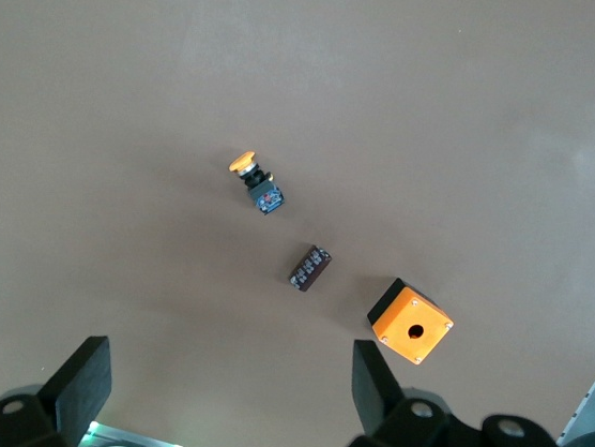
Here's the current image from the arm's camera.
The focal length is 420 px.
### How far do I need to slide sideways to line up with the orange box at column 408, row 323? Say it as you would aloud.
Twenty-one centimetres right.

### how far forward must the claw go to be level with the orange box at column 408, row 323
Say it as you would aloud.
Thirty-seven centimetres.

